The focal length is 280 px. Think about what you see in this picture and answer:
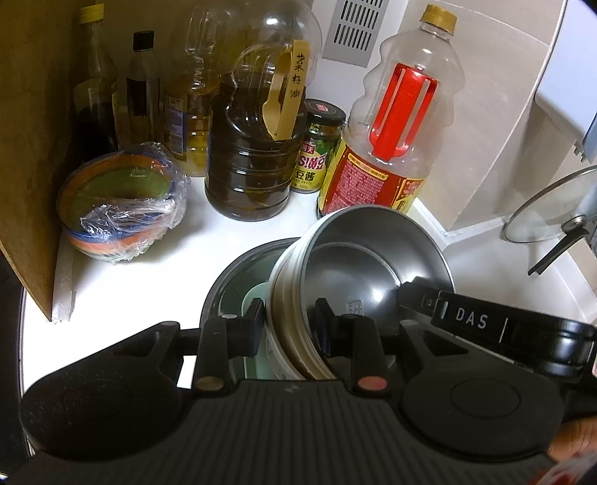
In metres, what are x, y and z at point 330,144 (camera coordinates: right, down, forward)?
(0.050, -0.117, 0.343)

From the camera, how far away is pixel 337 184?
1.013 ft

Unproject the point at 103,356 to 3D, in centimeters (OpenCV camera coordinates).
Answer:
(-5.4, 3.5, 6.2)

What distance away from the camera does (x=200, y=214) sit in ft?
1.087

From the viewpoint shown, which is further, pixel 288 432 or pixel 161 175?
pixel 161 175

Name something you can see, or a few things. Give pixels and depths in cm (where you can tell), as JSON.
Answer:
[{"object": "dark round plate", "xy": [238, 276], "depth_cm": 24.7}, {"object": "white counter", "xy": [156, 268], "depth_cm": 26.7}, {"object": "wooden board", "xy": [33, 149]}, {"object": "steel bowl", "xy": [365, 268], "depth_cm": 19.3}]

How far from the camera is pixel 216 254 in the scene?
11.78 inches

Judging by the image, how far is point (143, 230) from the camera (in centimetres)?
22.1

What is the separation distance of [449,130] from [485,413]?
0.338 metres

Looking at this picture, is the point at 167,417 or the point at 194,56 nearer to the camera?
the point at 167,417

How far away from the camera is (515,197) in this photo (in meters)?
0.361

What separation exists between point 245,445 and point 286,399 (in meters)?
0.016

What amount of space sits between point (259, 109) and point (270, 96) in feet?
0.061

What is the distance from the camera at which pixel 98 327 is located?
0.207 meters

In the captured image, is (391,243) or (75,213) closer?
(391,243)

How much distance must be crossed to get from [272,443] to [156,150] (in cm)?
31.6

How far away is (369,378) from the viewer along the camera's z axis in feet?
0.203

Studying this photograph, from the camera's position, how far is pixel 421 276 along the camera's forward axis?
0.574 feet
